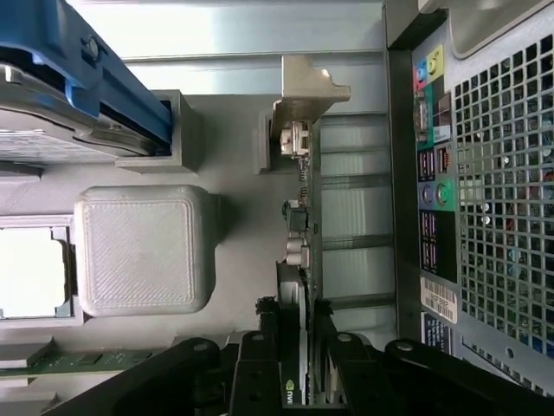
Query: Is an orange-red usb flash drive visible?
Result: No.
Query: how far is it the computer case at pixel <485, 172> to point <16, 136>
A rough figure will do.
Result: 7 inches.
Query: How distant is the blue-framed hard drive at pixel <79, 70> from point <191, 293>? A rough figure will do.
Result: 2 inches.
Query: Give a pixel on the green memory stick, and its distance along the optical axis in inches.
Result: <61, 359>, 8 inches
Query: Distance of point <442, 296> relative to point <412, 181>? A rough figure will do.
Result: 3 inches.
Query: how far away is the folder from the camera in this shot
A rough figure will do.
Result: I can't spot any folder.
